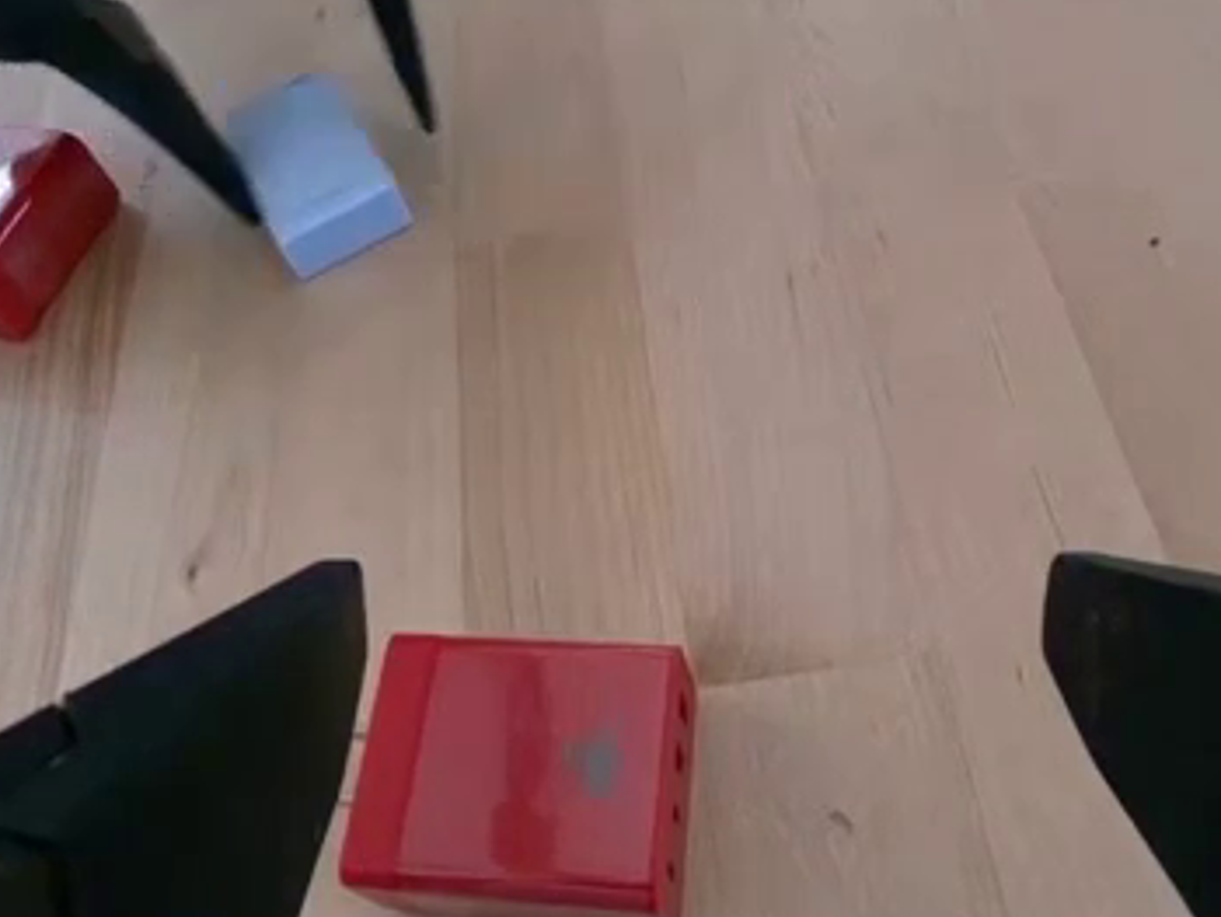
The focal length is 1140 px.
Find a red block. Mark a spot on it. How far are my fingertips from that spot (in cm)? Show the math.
Where the fingertips would meet: pixel (725, 612), depth ≈ 10.9 cm
Red block: pixel (518, 779), depth ≈ 19.2 cm
Ahead = object depth - fingertip depth = 19.2 - 10.9 = 8.3 cm
Right of the fingertips ≈ -2.7 cm
Down from the fingertips ≈ 4.2 cm
Straight-line distance = √(ahead² + right² + down²) = √(8.3² + (-2.7)² + 4.2²) = 9.7 cm
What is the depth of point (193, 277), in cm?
31.4
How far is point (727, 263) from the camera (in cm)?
28.0
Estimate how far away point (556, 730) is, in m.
0.20
